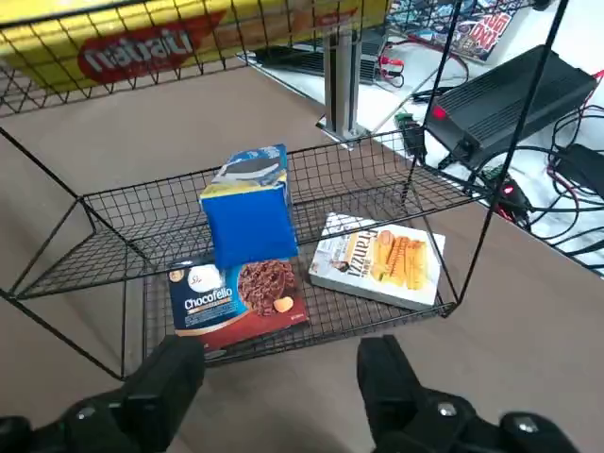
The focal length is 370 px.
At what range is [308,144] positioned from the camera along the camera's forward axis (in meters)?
0.626

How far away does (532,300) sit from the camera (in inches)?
18.73

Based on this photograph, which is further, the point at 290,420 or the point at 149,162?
the point at 149,162

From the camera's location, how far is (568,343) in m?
0.449

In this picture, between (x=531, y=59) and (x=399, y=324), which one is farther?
(x=531, y=59)

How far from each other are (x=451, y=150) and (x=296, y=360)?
41.0 centimetres

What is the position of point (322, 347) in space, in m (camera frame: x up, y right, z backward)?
(-0.151, 0.022, -0.469)

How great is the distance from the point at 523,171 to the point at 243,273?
46.4cm

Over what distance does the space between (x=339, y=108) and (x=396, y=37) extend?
0.301 m

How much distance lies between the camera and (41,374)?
0.480m

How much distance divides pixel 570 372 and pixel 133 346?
1.800 ft

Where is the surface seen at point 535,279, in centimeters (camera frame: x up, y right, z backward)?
(-6.7, 31.1, -48.8)

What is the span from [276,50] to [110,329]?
1.867 ft

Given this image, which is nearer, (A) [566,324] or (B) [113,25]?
(B) [113,25]

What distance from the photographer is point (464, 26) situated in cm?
73.5

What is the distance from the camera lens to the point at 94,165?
645 millimetres

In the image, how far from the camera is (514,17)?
740 mm

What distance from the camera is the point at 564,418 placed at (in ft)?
1.352

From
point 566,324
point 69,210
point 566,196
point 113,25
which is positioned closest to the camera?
point 113,25

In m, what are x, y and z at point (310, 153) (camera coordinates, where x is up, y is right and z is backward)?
(0.131, 0.009, -0.620)

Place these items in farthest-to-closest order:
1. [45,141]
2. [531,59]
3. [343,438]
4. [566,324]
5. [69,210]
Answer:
[45,141] → [531,59] → [566,324] → [343,438] → [69,210]

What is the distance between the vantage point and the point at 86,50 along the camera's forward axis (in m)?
0.177

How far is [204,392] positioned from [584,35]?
92.8 cm
